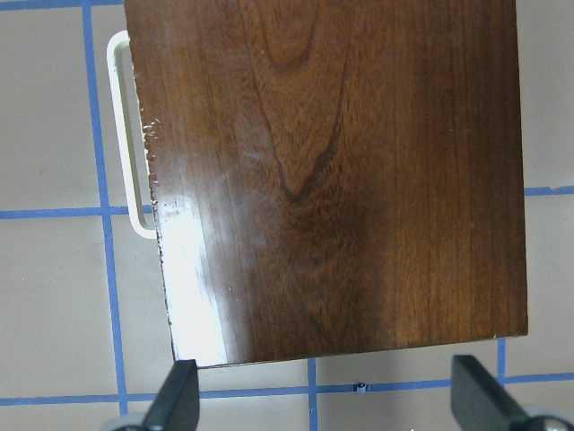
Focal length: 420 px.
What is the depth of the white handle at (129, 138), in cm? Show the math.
Physical span ≈ 16.4 cm
Opposite edges: (115, 34), (143, 237)
Apparent span = √((143 - 115)² + (237 - 34)²) = 205 px
Distance from the camera = focal length × physical span / apparent span = 420 × 16.4 / 205 = 33.6 cm
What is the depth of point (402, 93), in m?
0.28
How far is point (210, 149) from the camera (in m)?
0.29
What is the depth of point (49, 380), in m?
0.53
